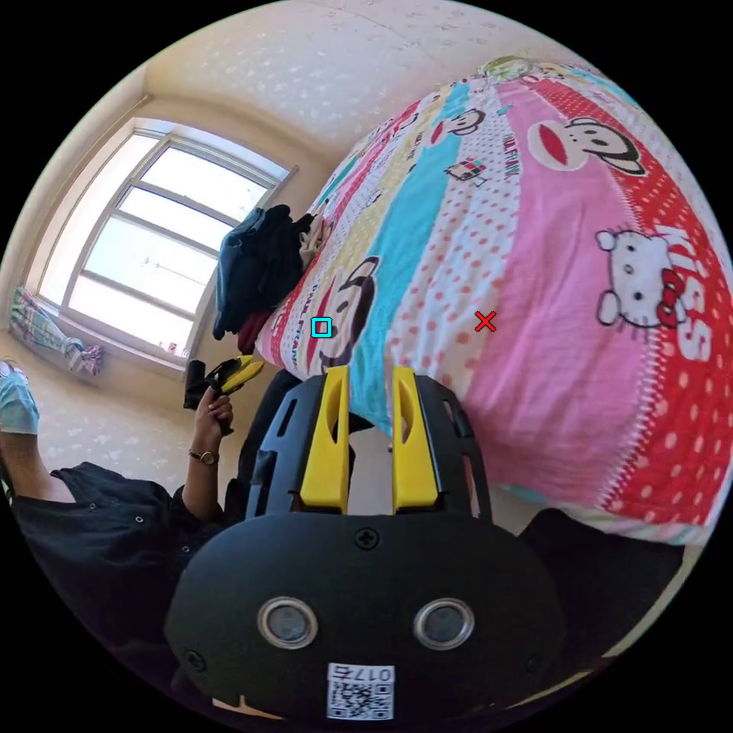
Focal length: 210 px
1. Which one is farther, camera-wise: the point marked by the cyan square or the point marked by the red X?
point marked by the cyan square
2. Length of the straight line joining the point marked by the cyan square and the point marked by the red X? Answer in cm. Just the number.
24.2
